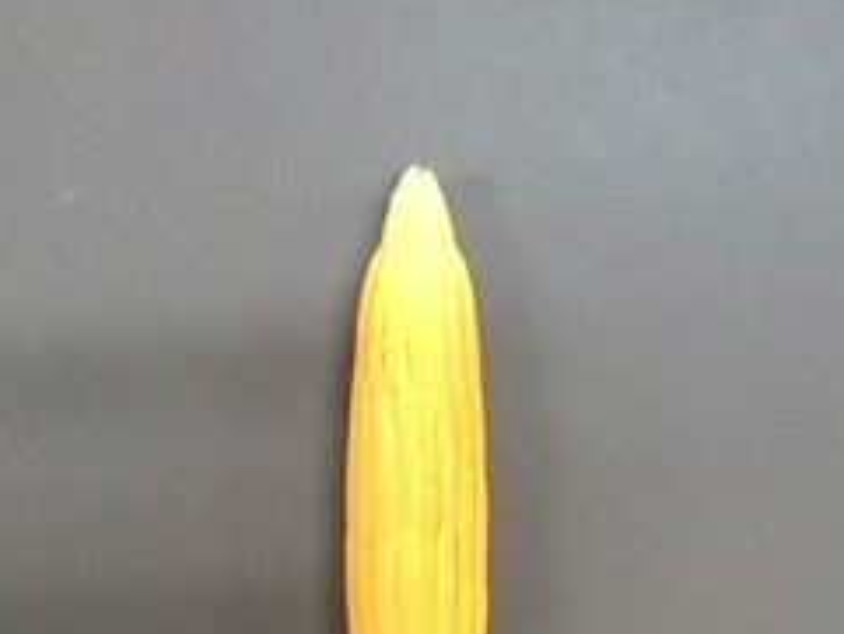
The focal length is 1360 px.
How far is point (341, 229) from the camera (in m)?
0.480
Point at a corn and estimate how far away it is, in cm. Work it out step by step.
Pixel: (418, 607)
Opposite edges: (348, 465), (485, 465)
Apparent size = 485 - 348 = 137 px
Actual size: about 4.6 cm
Distance from the camera = focal length * actual size / apparent size = 1360 * 4.6 / 137 = 45.7 cm
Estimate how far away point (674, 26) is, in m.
0.464
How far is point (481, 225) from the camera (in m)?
0.479
